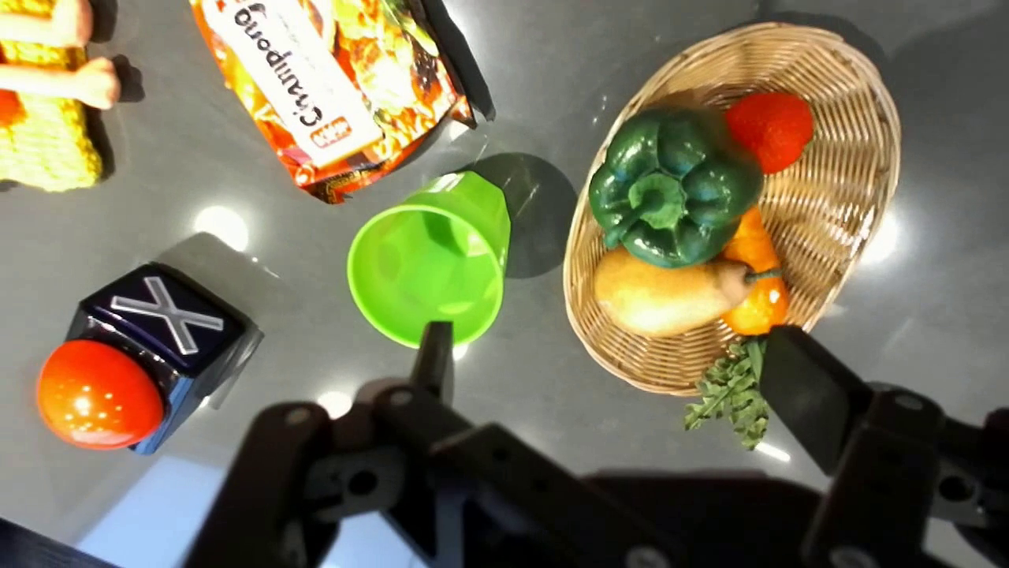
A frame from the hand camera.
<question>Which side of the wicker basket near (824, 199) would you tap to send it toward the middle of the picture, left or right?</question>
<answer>right</answer>
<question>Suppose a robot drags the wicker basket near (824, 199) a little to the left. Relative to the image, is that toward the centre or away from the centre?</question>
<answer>toward the centre</answer>
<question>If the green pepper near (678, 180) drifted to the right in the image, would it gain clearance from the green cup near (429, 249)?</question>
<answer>yes</answer>
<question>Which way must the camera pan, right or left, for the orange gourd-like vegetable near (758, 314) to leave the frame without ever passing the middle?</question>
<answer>left</answer>
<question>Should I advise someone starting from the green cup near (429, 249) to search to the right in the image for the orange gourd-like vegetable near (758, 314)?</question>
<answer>yes</answer>
